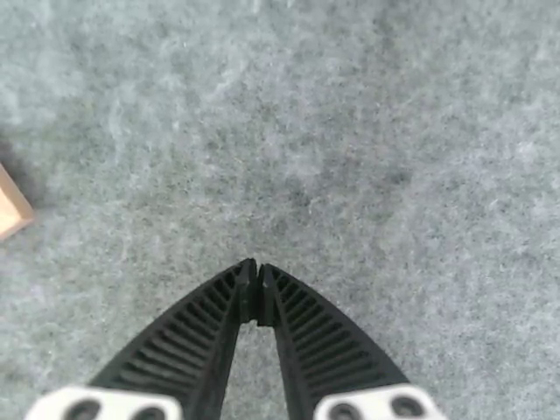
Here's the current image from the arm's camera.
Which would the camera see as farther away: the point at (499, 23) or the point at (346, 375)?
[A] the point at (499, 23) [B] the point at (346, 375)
A
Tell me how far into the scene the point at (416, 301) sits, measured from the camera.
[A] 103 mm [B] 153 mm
B
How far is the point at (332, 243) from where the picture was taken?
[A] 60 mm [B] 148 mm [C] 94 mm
B
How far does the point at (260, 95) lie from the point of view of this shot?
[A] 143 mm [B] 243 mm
A
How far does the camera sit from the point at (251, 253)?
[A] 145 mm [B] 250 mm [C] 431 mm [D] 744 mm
A
